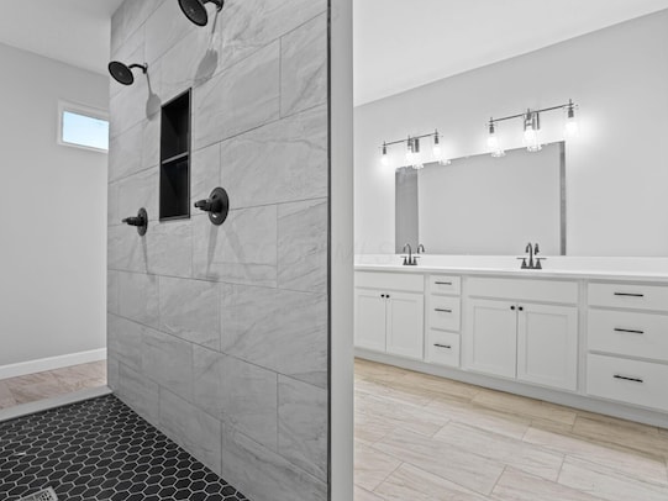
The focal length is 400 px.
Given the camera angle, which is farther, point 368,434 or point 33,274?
point 33,274

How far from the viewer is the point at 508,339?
2.83 m

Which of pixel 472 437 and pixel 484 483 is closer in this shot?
pixel 484 483

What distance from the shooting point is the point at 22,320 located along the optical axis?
315 cm

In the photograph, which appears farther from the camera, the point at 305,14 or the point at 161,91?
the point at 161,91

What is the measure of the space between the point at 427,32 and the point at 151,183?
2.29 meters

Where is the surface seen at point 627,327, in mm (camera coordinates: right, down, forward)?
(1716, 453, 2409)

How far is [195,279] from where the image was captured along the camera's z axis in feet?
5.90

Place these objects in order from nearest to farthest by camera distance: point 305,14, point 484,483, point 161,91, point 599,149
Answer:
point 305,14, point 484,483, point 161,91, point 599,149

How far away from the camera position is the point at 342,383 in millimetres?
1278

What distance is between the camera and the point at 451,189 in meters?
3.71

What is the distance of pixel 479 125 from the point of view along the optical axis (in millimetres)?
3578

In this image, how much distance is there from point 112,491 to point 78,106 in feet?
11.0

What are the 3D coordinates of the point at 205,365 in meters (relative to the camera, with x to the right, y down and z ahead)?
(-0.57, 0.51, 1.73)

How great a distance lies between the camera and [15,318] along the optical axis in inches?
122

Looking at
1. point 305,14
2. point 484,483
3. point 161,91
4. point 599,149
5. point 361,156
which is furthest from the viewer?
point 361,156

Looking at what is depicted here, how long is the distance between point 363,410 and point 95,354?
266cm

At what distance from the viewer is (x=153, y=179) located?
7.05 ft

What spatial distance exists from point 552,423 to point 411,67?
9.71 feet

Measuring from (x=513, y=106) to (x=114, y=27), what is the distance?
3110 millimetres

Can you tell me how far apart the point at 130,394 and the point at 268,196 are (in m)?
1.69

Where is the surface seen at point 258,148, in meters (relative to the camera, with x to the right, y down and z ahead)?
(-0.29, -0.39, 1.49)

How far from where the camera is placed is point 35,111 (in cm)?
322
